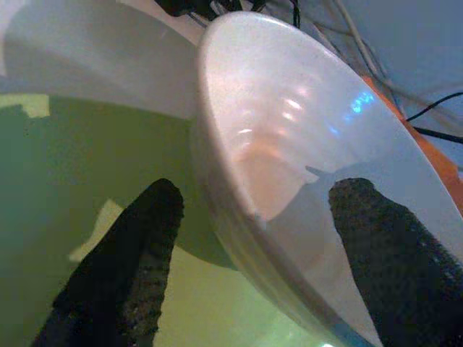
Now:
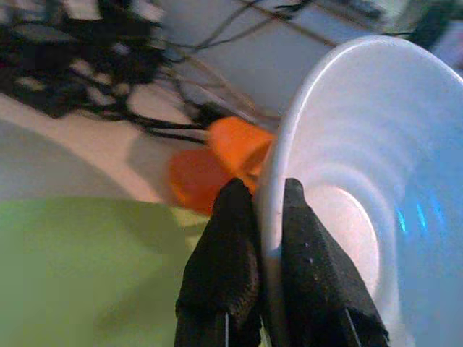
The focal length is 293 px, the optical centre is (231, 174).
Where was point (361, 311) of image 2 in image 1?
on the gripper
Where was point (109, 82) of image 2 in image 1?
out of view
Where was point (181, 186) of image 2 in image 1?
hidden
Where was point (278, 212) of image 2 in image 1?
moved
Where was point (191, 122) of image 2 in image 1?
hidden
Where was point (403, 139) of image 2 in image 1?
out of view
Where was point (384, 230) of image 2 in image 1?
out of view
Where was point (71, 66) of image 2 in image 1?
out of view
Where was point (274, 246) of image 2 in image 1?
moved
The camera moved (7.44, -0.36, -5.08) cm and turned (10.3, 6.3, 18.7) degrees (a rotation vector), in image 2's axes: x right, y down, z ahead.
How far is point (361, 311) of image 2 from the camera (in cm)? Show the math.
Match in image 1: it moves with the camera, so can't triangulate
Depth by eye ~ 5.5 cm
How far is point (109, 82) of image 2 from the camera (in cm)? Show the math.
Match in image 1: out of view, so can't triangulate
Depth by eye ~ 42.5 cm
